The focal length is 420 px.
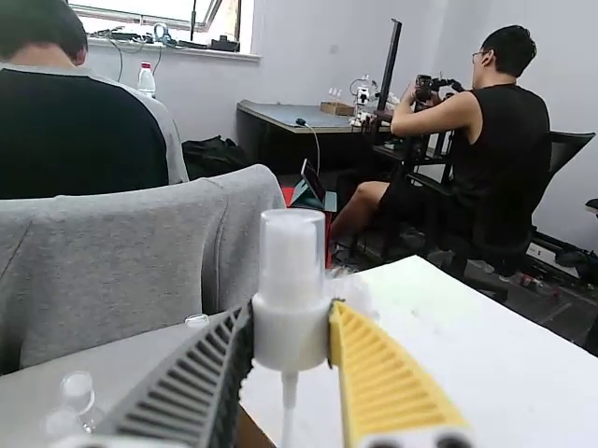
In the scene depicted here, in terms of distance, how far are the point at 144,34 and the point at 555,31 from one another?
2151 millimetres

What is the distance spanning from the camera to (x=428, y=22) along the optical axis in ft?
9.546

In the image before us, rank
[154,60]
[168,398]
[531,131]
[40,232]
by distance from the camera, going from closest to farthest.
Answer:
1. [168,398]
2. [40,232]
3. [531,131]
4. [154,60]

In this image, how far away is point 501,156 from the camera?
1.298m

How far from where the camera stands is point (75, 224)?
44.0 cm

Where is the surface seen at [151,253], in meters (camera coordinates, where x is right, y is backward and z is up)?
(-0.177, -0.507, -0.032)

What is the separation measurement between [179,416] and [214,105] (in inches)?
97.23

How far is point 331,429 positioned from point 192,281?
25.8 centimetres

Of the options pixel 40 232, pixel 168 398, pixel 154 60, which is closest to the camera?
pixel 168 398

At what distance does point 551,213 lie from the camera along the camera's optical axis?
7.612 ft

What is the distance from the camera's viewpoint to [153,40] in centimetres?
209.6

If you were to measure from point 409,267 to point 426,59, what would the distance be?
2.673 metres

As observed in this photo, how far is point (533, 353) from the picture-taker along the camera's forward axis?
1.889 feet

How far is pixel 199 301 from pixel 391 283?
1.044ft

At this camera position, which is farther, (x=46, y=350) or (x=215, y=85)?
(x=215, y=85)

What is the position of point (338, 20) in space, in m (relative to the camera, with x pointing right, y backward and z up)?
(0.241, -2.610, 1.276)

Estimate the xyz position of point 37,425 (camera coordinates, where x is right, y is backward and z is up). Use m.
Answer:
(-0.261, -0.420, -0.198)

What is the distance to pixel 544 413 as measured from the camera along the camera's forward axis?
19.01 inches

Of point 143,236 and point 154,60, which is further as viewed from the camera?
point 154,60

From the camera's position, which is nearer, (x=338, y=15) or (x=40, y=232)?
(x=40, y=232)

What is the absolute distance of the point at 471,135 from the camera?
51.64 inches

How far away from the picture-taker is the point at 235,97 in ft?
8.042

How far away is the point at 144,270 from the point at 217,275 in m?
0.119
